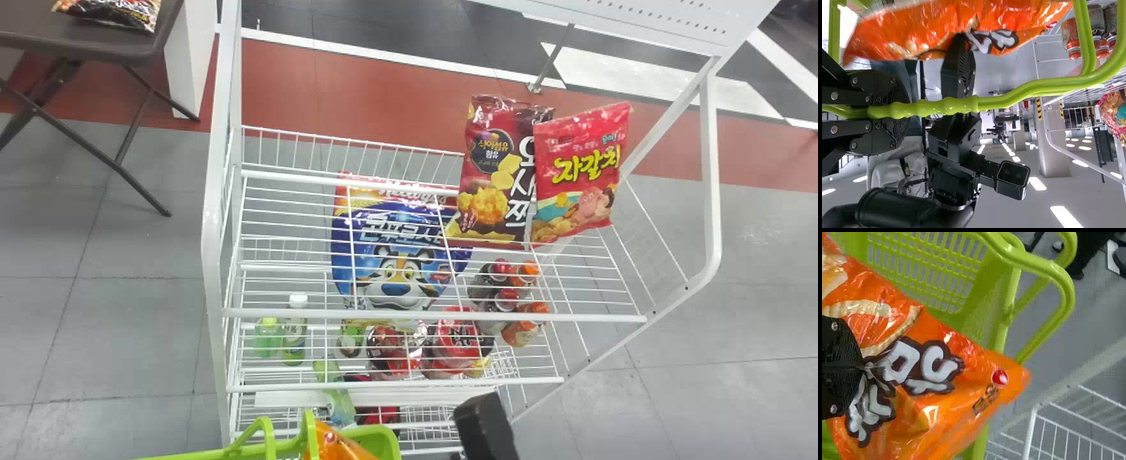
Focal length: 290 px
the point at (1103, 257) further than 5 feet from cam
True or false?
True
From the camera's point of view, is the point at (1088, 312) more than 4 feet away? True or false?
True
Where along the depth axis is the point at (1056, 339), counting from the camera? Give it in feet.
5.4
